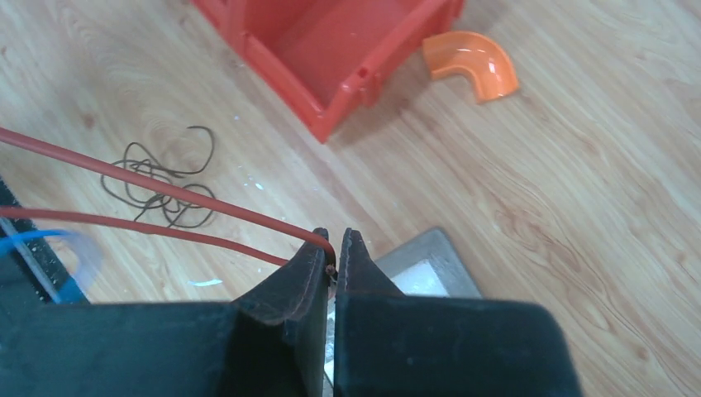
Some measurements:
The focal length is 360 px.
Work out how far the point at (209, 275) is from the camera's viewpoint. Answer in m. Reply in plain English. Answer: The distance from the camera to the point at (209, 275) is 0.340m.
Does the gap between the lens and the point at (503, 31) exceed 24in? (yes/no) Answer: No
